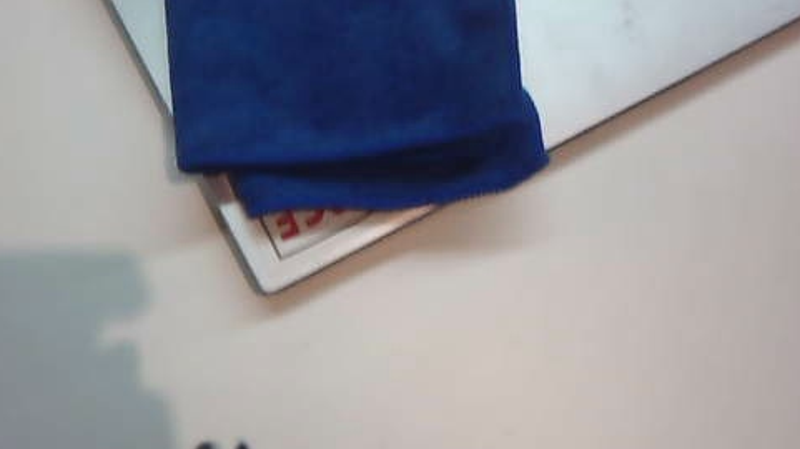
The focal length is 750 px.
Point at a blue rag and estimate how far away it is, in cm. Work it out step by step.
Pixel: (340, 10)
Endpoints: (168, 54), (514, 26)
Span in the image = sqrt((514 - 168)^2 + (54 - 26)^2) = 347 px
Actual span: about 14.3 cm
Distance = focal length * actual span / span in the image = 750 * 14.3 / 347 = 30.9 cm
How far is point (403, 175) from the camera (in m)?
0.320
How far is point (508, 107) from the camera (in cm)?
29.5
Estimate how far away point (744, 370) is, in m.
0.321
